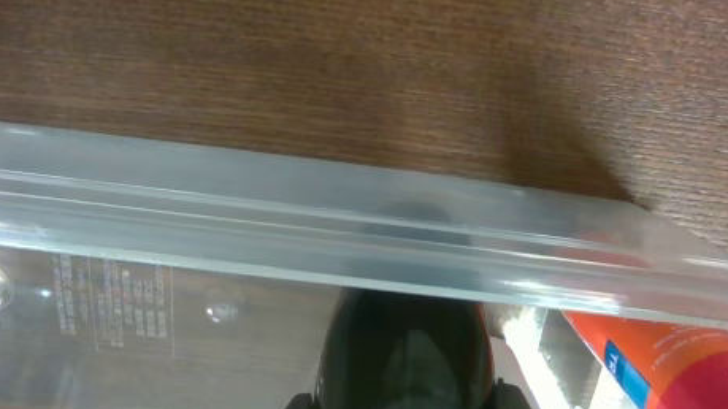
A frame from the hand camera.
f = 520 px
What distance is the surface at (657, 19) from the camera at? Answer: about 15.7 centimeters
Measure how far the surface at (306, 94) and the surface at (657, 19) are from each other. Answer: about 11.0 centimeters
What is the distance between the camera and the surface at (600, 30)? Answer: about 15.8 centimeters
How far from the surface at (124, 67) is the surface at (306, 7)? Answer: about 6.1 centimeters
